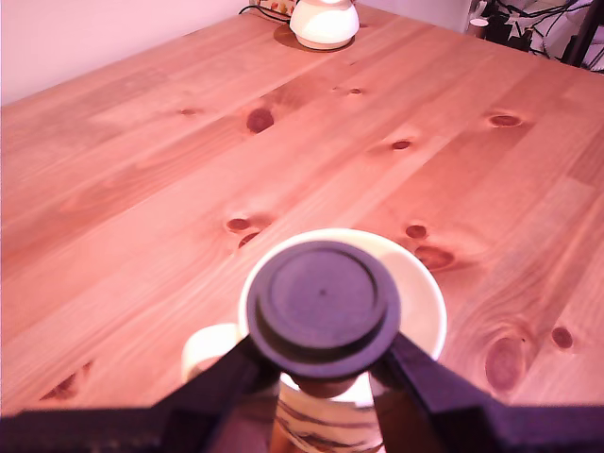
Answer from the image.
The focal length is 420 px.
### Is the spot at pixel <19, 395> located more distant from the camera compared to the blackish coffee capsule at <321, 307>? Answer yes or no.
Yes

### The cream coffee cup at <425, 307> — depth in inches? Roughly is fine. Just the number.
7

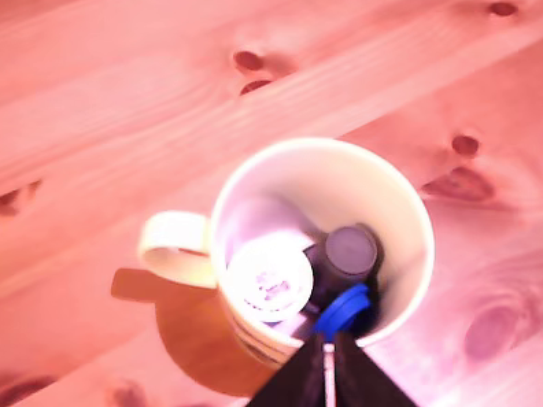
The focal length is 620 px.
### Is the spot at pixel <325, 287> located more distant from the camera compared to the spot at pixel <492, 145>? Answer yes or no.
No

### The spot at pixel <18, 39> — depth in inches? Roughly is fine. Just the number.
14

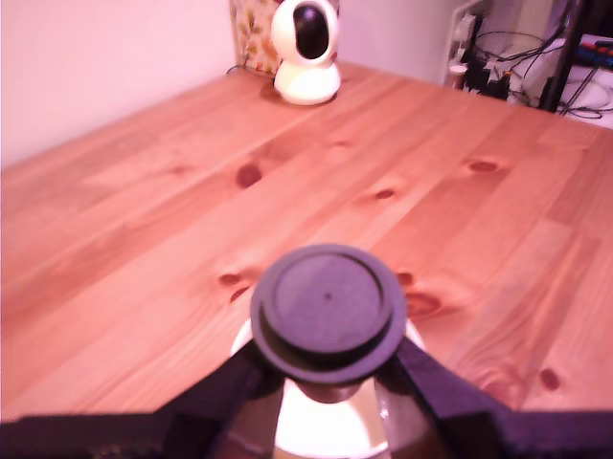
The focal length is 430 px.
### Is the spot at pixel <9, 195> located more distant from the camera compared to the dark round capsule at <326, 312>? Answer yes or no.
Yes

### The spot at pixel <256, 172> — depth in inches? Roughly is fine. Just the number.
17

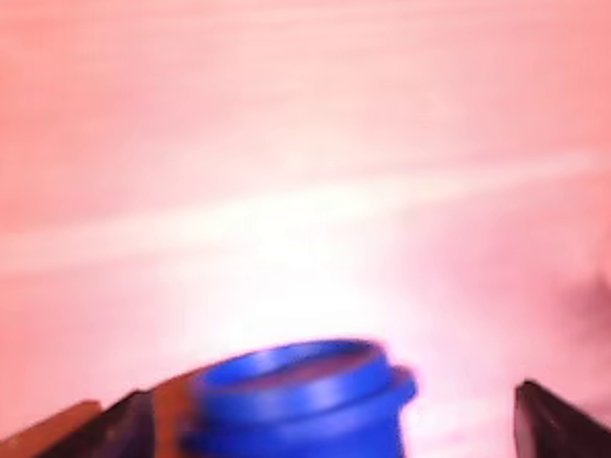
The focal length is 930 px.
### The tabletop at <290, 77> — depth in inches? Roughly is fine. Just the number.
7

